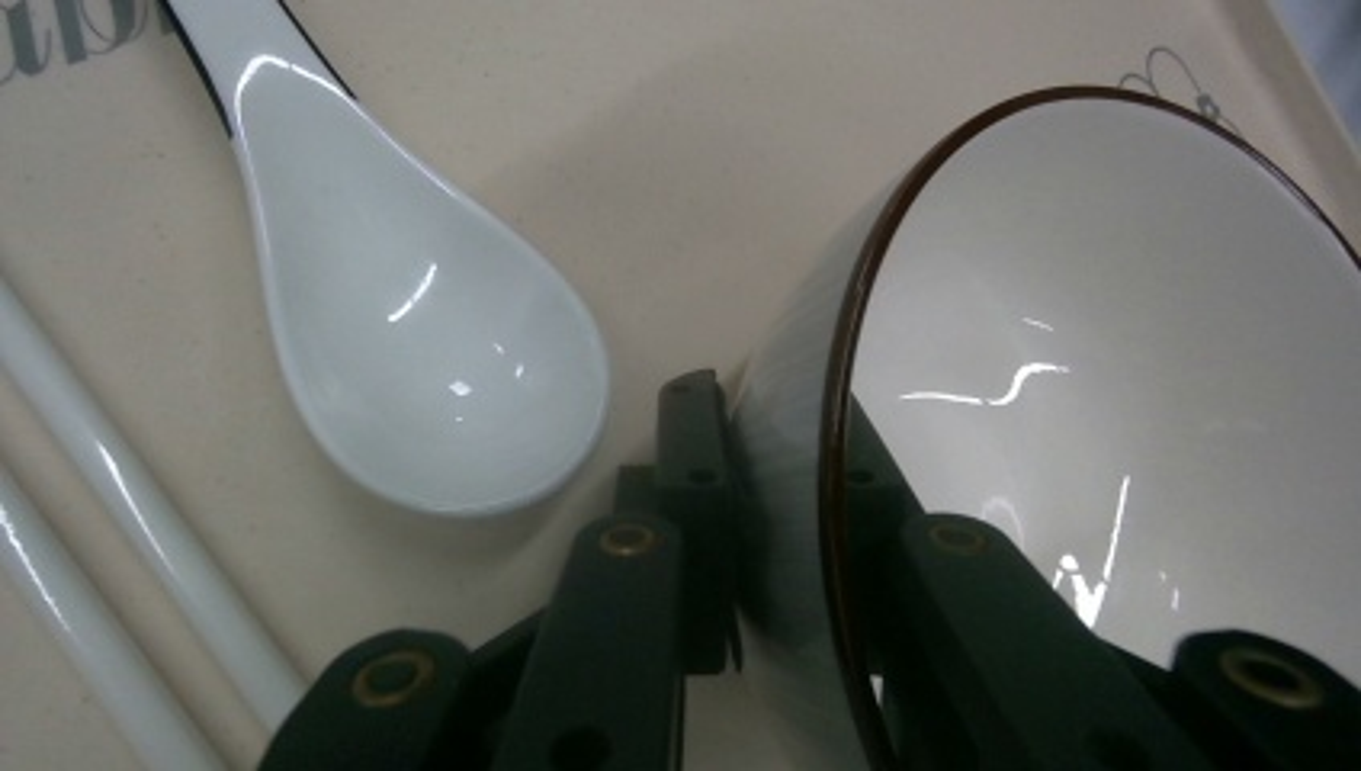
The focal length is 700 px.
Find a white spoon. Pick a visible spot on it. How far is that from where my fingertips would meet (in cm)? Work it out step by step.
Where the fingertips would meet: at (744, 425), depth ~ 11.2 cm
White spoon: at (438, 338), depth ~ 10.9 cm
Forward = object depth - fingertip depth = 10.9 - 11.2 = -0.3 cm
Right of the fingertips ~ -4.8 cm
Down from the fingertips ~ -1.4 cm
Distance = sqrt(forward**2 + right**2 + down**2) = sqrt((-0.3)**2 + (-4.8)**2 + (-1.4)**2) = 5.0 cm
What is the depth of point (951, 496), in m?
0.153
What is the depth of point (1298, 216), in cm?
11.8
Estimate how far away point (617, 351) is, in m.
0.130
